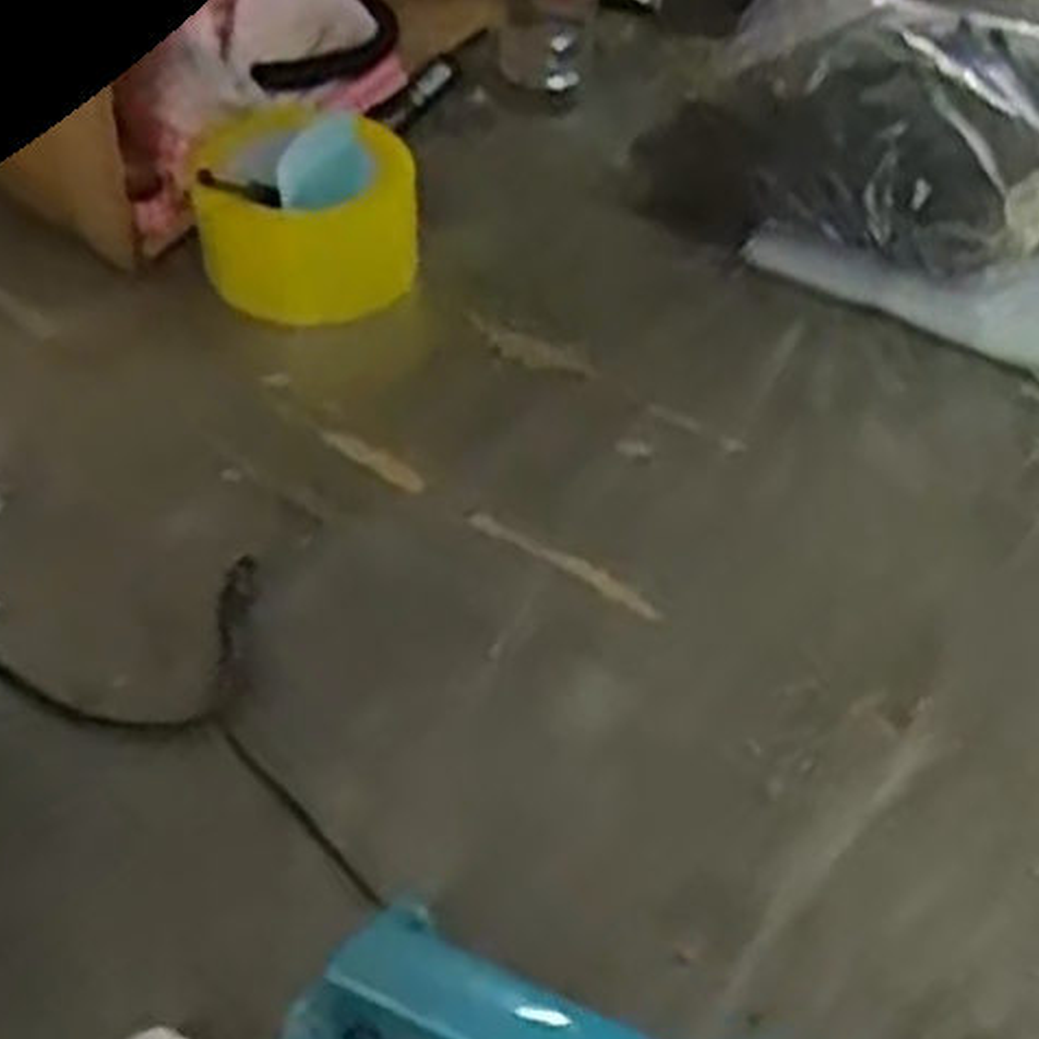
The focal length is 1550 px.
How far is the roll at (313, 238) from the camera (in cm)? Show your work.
Opposite edges: (192, 215), (418, 215)
Actual size ~ 12.5 cm
Size in pixels = 418 - 192 = 226 px
Depth = focal length * actual size / size in pixels = 1550 * 12.5 / 226 = 85.7 cm
